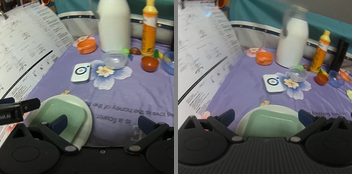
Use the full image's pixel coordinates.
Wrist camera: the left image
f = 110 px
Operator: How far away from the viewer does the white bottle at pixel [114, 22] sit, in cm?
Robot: approximately 35.7cm
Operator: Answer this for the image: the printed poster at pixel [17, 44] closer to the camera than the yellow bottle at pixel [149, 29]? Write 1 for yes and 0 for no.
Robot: 0
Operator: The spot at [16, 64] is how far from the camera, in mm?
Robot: approximately 422mm
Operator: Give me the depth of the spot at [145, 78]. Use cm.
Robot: approximately 31.8cm
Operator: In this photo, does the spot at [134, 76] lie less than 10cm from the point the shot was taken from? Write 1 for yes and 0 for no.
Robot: 0
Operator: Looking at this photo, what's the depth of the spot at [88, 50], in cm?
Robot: approximately 48.4cm
